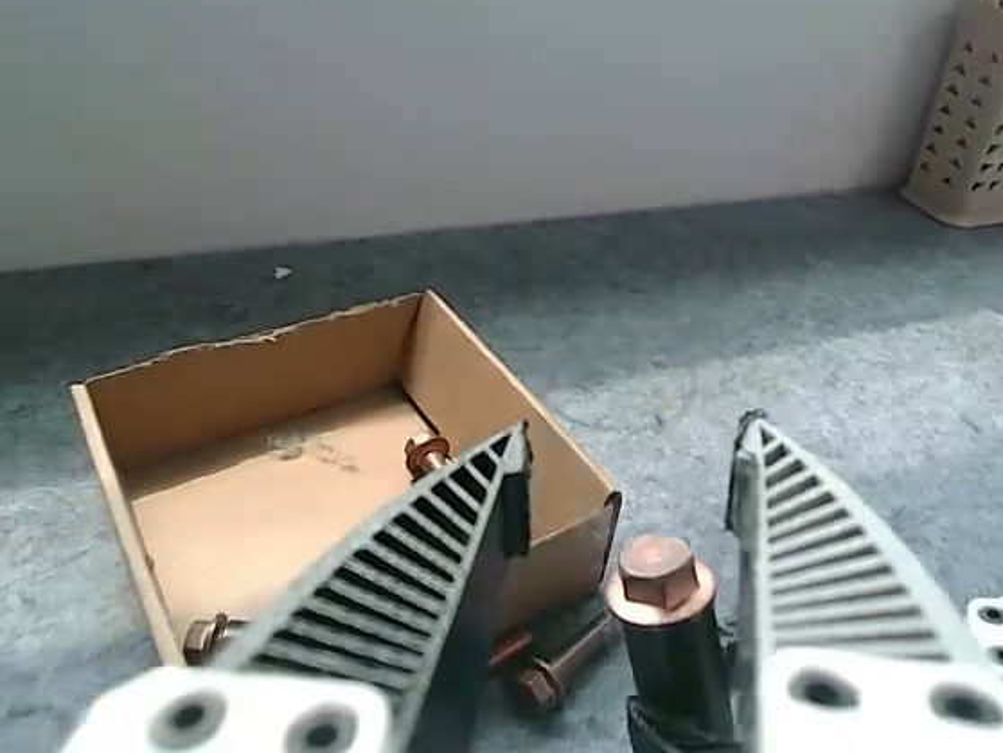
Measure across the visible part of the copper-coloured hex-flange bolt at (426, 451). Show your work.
True span: about 1.9 cm
Edges: (406, 462), (446, 442)
Span in pixels = sqrt((446 - 406)^2 + (462 - 442)^2) = 45 px
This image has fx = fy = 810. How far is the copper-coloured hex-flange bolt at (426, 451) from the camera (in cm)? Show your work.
Depth = focal length * true span / span in pixels = 810 * 1.9 / 45 = 34.2 cm
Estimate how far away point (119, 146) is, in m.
0.436
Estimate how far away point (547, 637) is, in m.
0.305
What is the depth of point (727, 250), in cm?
56.6
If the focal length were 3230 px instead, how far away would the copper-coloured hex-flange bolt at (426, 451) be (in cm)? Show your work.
Depth = focal length * true span / span in pixels = 3230 * 1.9 / 45 = 136.4 cm
